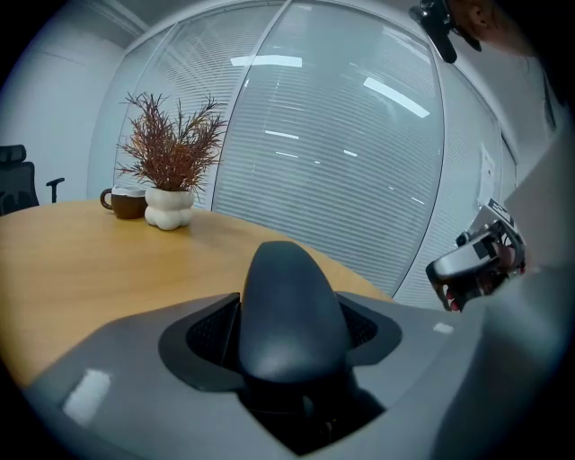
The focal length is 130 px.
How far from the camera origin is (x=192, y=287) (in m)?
0.131

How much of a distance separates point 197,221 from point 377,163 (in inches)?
28.22

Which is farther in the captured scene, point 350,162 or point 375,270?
point 375,270

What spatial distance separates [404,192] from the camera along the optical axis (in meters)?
0.511

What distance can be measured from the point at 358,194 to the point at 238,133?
0.599 meters

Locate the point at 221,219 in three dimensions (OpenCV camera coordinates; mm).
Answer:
(-209, -30, 408)

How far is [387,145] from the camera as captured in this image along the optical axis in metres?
0.468

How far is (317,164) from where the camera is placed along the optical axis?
0.527 metres

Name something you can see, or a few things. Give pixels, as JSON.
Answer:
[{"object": "brown mug", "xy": [126, 202]}]

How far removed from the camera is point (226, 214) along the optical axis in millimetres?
616

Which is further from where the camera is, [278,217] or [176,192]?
[278,217]

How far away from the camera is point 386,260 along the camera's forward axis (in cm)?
60.4

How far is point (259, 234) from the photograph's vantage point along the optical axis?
0.360m

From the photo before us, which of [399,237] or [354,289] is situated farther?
[399,237]

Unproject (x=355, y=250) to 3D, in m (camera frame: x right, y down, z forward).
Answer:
(0.329, 0.102, 0.606)

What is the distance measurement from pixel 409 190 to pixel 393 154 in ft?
0.617

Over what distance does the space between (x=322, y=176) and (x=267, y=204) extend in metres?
0.268

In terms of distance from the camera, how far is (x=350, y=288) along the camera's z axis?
0.205 m
